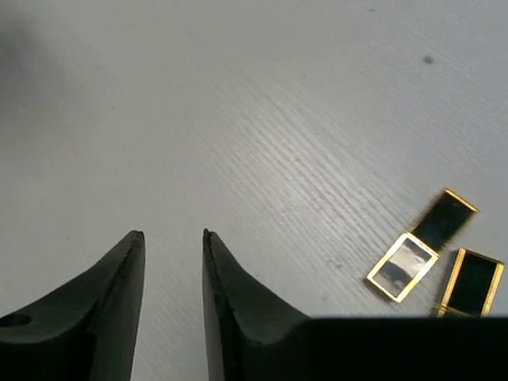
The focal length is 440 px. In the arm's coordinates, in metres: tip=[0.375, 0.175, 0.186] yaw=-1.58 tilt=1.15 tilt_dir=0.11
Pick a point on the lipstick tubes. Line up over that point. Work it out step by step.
Lipstick tubes: pixel (421, 244)
Where the gripper would land: (239, 273)
Offset right in the picture ≈ 0.113 m
Offset up in the picture ≈ 0.014 m
Picture right, in the arm's axes = (cos(yaw), sin(yaw)) = (cos(-1.58), sin(-1.58)) = (-0.009, -1.000)
Picture up, in the arm's axes = (-sin(yaw), cos(yaw)) = (1.000, -0.009)
Move = offset right * picture right + offset up * picture up = 0.113 * (-0.009, -1.000) + 0.014 * (1.000, -0.009) = (0.013, -0.113) m
Goal = tip + move = (0.375, 0.175) + (0.013, -0.113) = (0.388, 0.062) m
Length of the move = sqrt(0.013^2 + (-0.113)^2) = 0.114 m
Already lined up (within 0.02 m)? 0.114 >= 0.02, so no
